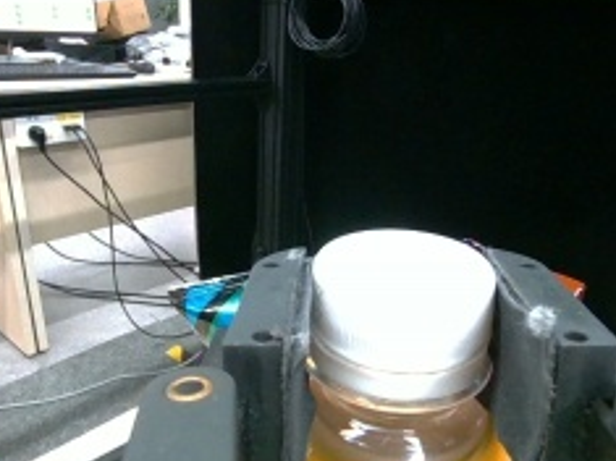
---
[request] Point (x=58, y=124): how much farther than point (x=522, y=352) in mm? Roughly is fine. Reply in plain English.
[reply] Seen from the camera, point (x=58, y=124) lies further off than point (x=522, y=352) by about 1398 millimeters.
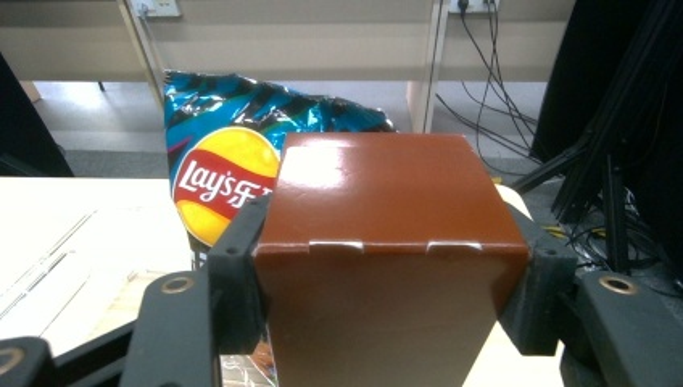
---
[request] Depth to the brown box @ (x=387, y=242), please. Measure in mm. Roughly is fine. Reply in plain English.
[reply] The brown box @ (x=387, y=242) is at a depth of 67 millimeters.
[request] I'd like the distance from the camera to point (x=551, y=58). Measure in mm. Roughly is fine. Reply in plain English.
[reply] The range from the camera to point (x=551, y=58) is 1327 millimeters.
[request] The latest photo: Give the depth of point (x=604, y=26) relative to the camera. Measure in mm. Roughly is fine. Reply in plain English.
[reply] The distance between the lens and point (x=604, y=26) is 925 millimeters.
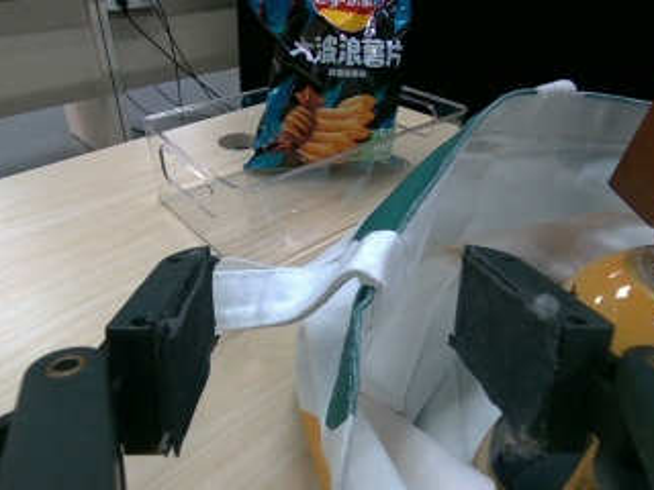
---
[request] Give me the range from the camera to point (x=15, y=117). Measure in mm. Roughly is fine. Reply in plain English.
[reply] Point (x=15, y=117) appears at a camera distance of 2117 millimeters.
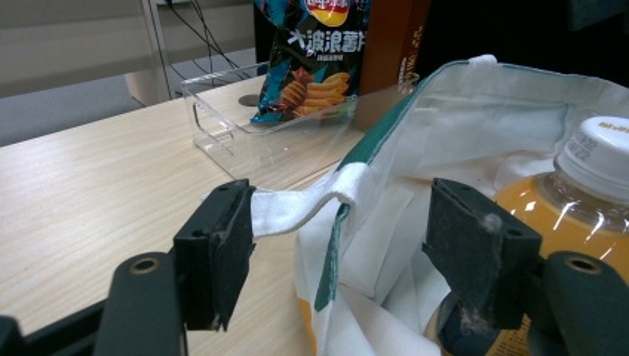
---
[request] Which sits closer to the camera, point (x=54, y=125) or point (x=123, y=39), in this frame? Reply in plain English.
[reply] Out of point (x=54, y=125) and point (x=123, y=39), closest to the camera is point (x=123, y=39).
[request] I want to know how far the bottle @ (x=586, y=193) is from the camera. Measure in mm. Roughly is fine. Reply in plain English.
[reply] In this image, the depth of the bottle @ (x=586, y=193) is roughly 112 millimeters.
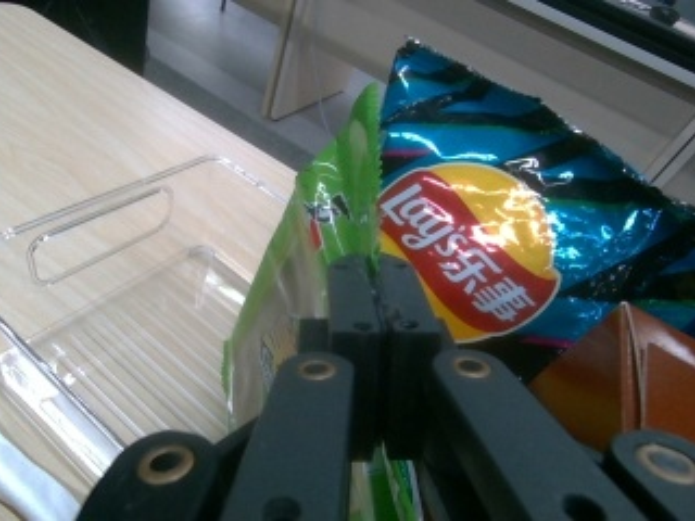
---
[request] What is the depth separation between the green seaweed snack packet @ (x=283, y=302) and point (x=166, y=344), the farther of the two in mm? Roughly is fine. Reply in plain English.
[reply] Along the optical axis, point (x=166, y=344) lies beyond the green seaweed snack packet @ (x=283, y=302) by 107 millimeters.
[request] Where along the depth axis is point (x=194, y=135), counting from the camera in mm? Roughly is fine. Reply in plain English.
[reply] Point (x=194, y=135) sits 434 millimeters from the camera.
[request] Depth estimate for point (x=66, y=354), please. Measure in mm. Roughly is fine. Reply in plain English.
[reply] From the look of it, point (x=66, y=354) is 246 millimeters from the camera.
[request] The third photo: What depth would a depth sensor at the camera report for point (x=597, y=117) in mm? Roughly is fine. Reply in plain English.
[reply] Point (x=597, y=117) sits 267 millimeters from the camera.
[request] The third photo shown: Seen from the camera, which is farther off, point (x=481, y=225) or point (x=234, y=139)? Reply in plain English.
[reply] Ranking point (x=481, y=225) and point (x=234, y=139) by depth, the farther comes out as point (x=234, y=139).
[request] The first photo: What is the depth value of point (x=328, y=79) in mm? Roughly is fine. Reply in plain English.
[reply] The camera depth at point (x=328, y=79) is 1341 millimeters.
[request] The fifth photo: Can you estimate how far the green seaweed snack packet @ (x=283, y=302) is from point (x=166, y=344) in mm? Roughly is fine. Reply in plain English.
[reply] The distance separating point (x=166, y=344) and the green seaweed snack packet @ (x=283, y=302) is roughly 140 millimeters.
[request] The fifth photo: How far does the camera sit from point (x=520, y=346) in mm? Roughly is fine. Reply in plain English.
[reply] The camera sees point (x=520, y=346) at a depth of 136 millimeters.
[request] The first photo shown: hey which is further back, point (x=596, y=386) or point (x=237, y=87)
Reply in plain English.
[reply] Between point (x=237, y=87) and point (x=596, y=386), the one that lies farther from the camera is point (x=237, y=87).
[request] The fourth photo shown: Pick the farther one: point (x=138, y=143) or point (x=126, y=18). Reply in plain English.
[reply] Comparing point (x=126, y=18) and point (x=138, y=143), the more distant object is point (x=126, y=18).
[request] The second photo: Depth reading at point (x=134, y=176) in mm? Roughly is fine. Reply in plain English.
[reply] In camera coordinates, point (x=134, y=176) has a depth of 1520 millimeters.
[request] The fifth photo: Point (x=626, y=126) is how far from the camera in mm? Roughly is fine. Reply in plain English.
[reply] From the lens, point (x=626, y=126) is about 1285 millimeters away.
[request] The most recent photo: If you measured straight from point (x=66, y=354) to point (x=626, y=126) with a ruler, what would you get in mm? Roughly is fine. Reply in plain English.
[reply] The Euclidean distance from point (x=66, y=354) to point (x=626, y=126) measures 1428 millimeters.
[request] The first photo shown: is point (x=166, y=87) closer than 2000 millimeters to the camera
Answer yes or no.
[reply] Yes
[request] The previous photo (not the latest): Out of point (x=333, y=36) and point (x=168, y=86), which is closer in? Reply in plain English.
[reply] Weighing point (x=333, y=36) against point (x=168, y=86) for camera distance, the nearer is point (x=333, y=36).
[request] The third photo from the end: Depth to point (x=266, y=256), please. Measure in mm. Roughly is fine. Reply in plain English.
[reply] Seen from the camera, point (x=266, y=256) lies at a depth of 340 millimeters.
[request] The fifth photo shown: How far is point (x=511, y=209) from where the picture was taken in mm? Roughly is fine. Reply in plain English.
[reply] Seen from the camera, point (x=511, y=209) lies at a depth of 140 millimeters.
